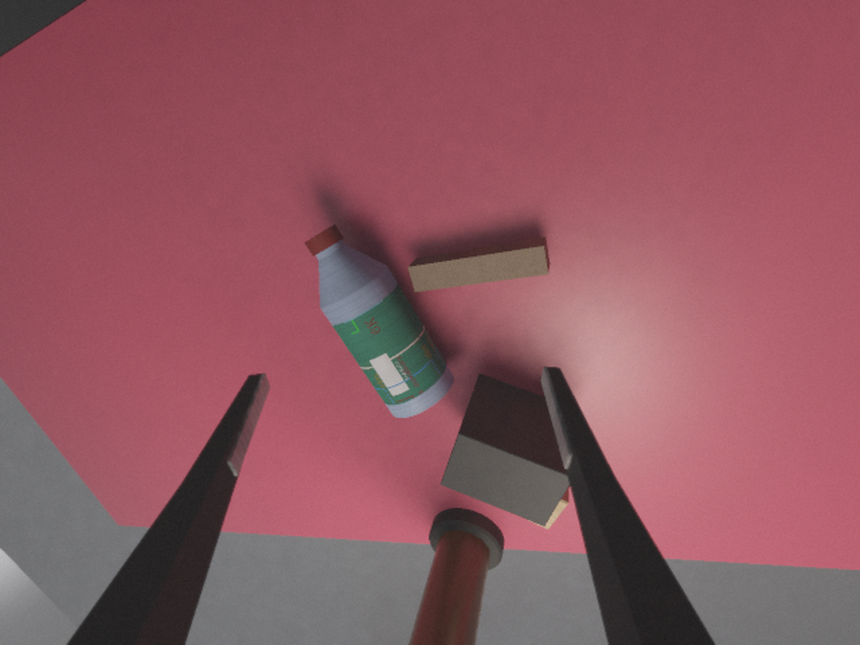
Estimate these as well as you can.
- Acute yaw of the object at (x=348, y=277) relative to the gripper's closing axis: 61 deg
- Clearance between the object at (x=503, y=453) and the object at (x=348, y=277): 1.9 centimeters
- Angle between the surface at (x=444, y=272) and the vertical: 90 deg
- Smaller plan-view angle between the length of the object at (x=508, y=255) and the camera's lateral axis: 15 deg
